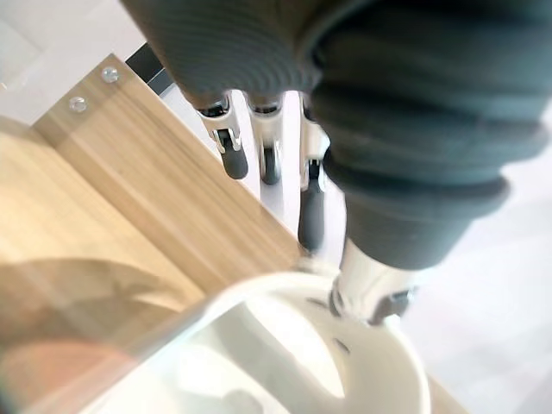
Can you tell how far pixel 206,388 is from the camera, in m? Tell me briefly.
Close to 0.136 m.
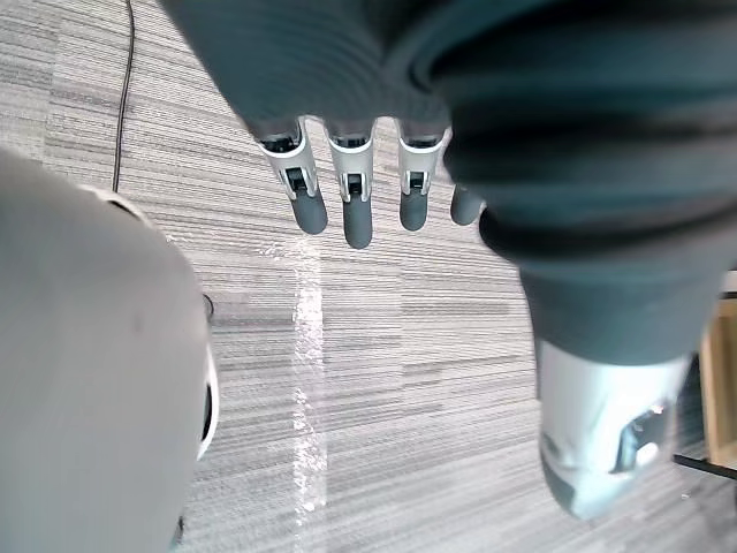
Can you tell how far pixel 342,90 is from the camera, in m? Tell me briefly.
Close to 0.072 m.
